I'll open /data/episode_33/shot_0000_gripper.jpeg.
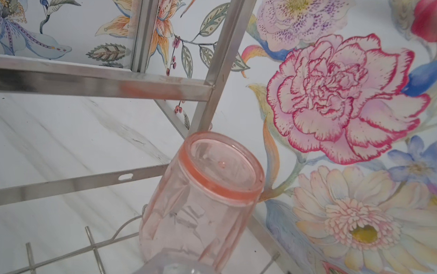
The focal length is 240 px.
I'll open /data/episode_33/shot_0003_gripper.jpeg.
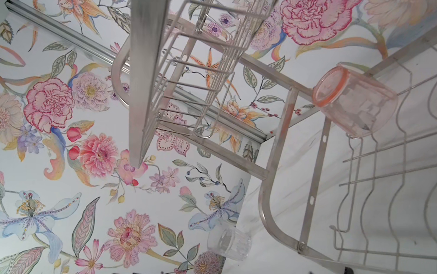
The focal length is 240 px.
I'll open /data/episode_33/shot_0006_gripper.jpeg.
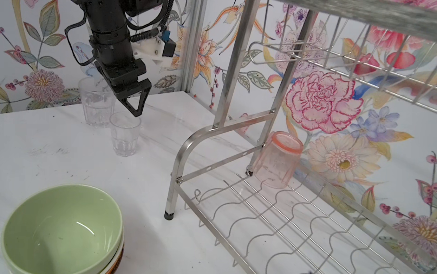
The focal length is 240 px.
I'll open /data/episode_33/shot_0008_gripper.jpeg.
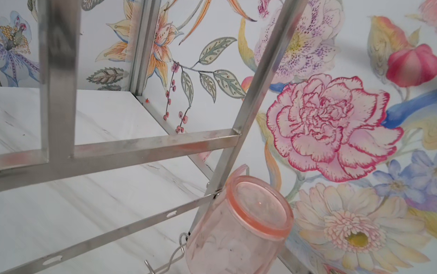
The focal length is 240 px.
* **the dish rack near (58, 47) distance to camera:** 8.7 cm.
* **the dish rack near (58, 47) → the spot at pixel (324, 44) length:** 32.7 cm.
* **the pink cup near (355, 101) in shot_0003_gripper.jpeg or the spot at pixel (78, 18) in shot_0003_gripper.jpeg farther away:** The spot at pixel (78, 18) in shot_0003_gripper.jpeg.
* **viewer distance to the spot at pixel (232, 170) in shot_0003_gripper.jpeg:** 84.5 cm.
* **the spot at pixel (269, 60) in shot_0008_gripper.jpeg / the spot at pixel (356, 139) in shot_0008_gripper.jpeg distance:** 18.2 cm.
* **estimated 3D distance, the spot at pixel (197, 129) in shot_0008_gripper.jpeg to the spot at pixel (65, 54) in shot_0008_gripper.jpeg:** 40.8 cm.
